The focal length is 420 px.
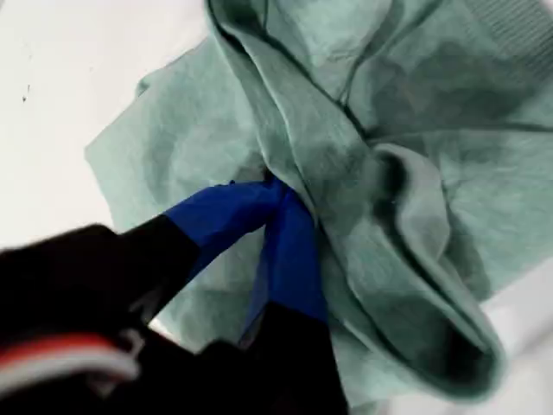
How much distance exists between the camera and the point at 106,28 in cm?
23.9

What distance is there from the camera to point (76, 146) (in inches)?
10.17

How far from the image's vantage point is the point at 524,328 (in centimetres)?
16.0

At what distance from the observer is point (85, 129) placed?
0.25 m

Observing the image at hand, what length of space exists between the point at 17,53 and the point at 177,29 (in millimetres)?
127

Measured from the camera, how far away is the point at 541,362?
159mm

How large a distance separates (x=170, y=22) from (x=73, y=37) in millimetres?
71

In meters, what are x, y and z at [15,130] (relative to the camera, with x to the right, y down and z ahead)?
(-0.170, -0.050, 0.281)

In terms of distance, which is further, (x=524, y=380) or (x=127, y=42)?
(x=127, y=42)

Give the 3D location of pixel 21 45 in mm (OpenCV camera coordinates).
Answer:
(-161, -103, 272)

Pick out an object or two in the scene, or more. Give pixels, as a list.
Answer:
- t-shirt (415, 198)

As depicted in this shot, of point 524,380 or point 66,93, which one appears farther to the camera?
point 66,93

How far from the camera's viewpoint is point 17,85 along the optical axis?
0.28 metres

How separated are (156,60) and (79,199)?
0.328 ft

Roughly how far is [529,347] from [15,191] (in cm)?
30.5

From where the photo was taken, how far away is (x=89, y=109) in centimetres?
25.0

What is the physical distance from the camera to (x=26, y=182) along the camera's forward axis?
282mm

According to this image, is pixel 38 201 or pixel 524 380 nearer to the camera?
pixel 524 380
